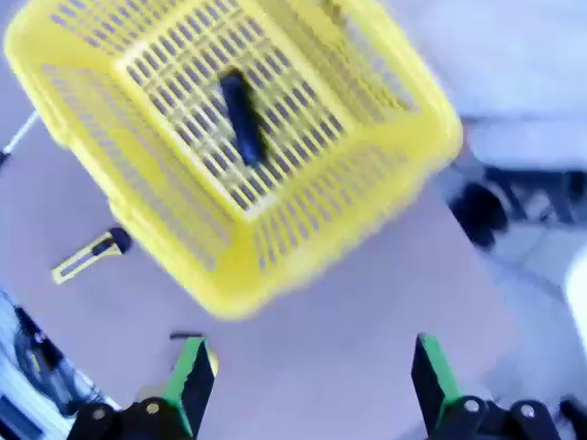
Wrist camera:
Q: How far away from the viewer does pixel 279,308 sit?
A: 19.7 inches
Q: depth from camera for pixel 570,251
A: 61.3 inches
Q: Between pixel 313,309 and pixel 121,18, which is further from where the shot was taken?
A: Pixel 313,309
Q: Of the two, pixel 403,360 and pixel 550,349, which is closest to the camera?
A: Pixel 403,360
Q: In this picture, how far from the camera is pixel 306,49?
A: 15.7 inches
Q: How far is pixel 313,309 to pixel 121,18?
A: 17.3 inches
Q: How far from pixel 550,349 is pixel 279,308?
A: 77.4 inches
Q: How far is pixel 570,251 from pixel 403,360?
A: 64.0 inches
